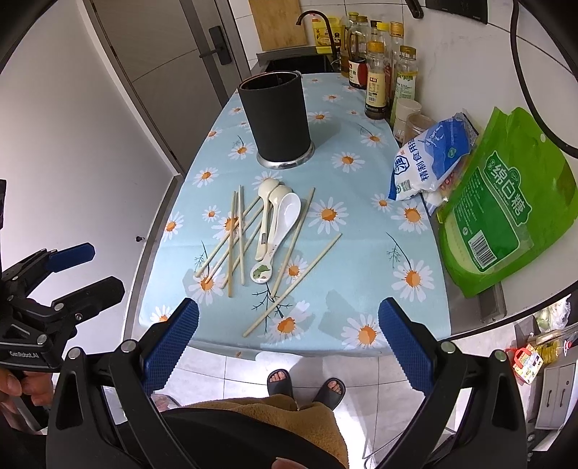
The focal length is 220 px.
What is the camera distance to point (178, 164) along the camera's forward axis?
1.755m

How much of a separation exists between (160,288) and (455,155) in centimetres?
48.1

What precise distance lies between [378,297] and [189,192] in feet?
1.311

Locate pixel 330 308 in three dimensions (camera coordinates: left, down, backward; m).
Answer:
(-0.054, 0.087, -0.264)

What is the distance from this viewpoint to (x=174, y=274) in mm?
330

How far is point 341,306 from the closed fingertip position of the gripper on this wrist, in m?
0.157

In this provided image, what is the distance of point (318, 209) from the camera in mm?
343

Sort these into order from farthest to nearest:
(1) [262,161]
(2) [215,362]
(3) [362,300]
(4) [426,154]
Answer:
(2) [215,362] > (1) [262,161] > (4) [426,154] > (3) [362,300]

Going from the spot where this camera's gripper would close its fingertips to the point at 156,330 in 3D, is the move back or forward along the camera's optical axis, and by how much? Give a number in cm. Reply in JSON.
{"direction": "back", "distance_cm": 5.2}

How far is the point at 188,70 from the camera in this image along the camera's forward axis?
3.319 feet

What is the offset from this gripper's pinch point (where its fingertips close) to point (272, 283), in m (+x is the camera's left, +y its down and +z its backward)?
(0.020, 0.023, -0.166)

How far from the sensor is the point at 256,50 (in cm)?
92.5

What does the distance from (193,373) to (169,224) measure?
107.2 centimetres

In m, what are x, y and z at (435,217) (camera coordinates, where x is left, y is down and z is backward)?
(-0.238, -0.035, -0.296)

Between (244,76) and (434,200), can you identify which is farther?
(244,76)

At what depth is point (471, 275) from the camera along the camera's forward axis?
206mm

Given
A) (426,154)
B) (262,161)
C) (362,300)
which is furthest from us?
(262,161)

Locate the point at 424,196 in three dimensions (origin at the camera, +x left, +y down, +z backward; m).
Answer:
(-0.225, -0.069, -0.306)

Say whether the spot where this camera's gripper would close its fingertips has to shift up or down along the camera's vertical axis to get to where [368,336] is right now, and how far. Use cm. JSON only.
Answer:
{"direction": "down", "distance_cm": 8.0}

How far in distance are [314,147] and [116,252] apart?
1.489 meters

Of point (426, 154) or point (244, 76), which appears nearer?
point (426, 154)

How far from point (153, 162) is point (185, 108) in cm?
56.7

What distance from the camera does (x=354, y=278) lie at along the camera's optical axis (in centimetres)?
27.8

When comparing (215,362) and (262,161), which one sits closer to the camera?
(262,161)

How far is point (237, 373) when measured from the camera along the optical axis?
1.005 m

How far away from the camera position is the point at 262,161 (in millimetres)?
419

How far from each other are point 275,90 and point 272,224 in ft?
0.687
